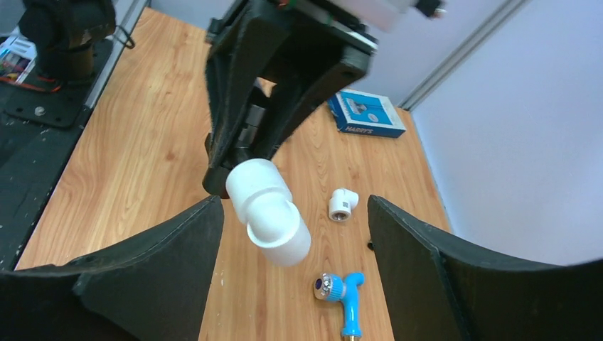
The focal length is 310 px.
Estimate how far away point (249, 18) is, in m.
0.14
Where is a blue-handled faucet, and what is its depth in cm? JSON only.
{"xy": [335, 289], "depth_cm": 41.8}
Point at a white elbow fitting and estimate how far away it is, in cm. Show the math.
Position in the image: (258, 191)
Endpoints: (243, 163), (294, 264)
Size in the image = sqrt((294 - 243)^2 + (264 - 163)^2) = 113 px
True size: about 7.2 cm
Depth = focal length * true size / size in the image = 310 * 7.2 / 113 = 19.8 cm
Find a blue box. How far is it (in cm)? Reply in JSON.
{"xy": [365, 113], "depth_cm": 70.7}
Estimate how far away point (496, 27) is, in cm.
71.3
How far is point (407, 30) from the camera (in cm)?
73.4
